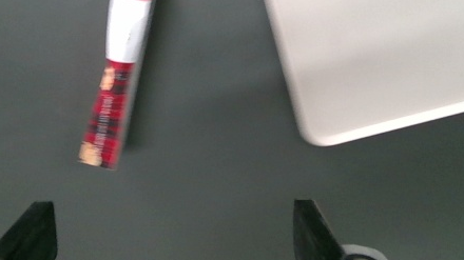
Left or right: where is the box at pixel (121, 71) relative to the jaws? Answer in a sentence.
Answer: The lateral correction needed for the box at pixel (121, 71) is to the left.
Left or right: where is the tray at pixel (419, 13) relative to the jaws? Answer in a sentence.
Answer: The lateral correction needed for the tray at pixel (419, 13) is to the right.
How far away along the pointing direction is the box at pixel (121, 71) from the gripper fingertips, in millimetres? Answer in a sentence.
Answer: The along-axis distance from the fingertips to the box at pixel (121, 71) works out to 266 mm.
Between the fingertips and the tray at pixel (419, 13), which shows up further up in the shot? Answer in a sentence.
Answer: The tray at pixel (419, 13) is further up in the shot.
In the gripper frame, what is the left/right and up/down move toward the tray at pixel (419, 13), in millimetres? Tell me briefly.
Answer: Move the gripper 266 mm right and 67 mm up.
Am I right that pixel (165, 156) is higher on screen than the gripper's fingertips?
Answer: Yes.
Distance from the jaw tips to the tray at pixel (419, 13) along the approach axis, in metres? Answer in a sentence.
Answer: The forward offset of the tray at pixel (419, 13) from the gripper's fingertips along the gripper's axis is 0.321 m.
